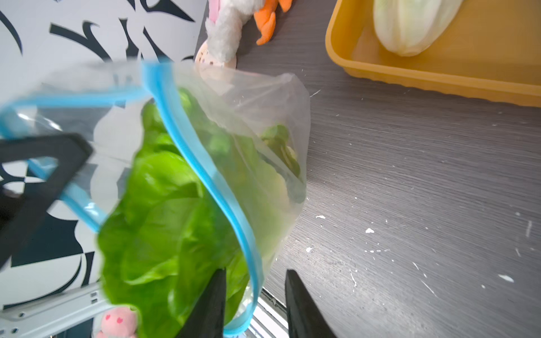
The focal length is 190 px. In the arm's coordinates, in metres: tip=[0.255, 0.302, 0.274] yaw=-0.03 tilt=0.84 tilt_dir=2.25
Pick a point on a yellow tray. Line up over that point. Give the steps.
Yellow tray: at (481, 61)
Spot straight below the gripper: (263, 277)
Offset right in the picture ≈ 0.149 m
Offset up in the picture ≈ 0.194 m
Picture right, in the arm's axes = (cos(yaw), sin(yaw)) = (cos(-0.03), sin(-0.03)) = (1.000, -0.030)
Picture up, in the arm's axes = (-sin(yaw), cos(yaw)) = (0.030, 1.000)
Move = offset right * picture right + offset up * picture up = 0.149 * (1.000, -0.030) + 0.194 * (0.030, 1.000) = (0.155, 0.190) m
Target = tip + move = (0.255, 0.302) + (0.155, 0.190) = (0.410, 0.492) m
Distance to move = sqrt(0.155^2 + 0.190^2) = 0.245 m
Already lined up (within 0.02 m)? 0.245 >= 0.02, so no
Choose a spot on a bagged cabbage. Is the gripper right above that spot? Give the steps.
Bagged cabbage: at (410, 22)
Spot straight below the gripper: (263, 277)
Offset right in the picture ≈ 0.081 m
Offset up in the picture ≈ 0.226 m
Picture right, in the arm's axes = (cos(yaw), sin(yaw)) = (cos(-0.03), sin(-0.03)) = (1.000, -0.030)
Picture up, in the arm's axes = (-sin(yaw), cos(yaw)) = (0.030, 1.000)
Move = offset right * picture right + offset up * picture up = 0.081 * (1.000, -0.030) + 0.226 * (0.030, 1.000) = (0.088, 0.224) m
Target = tip + move = (0.255, 0.302) + (0.088, 0.224) = (0.343, 0.526) m
Distance to move = sqrt(0.088^2 + 0.224^2) = 0.241 m
Lined up (within 0.02 m)? 0.241 >= 0.02, so no
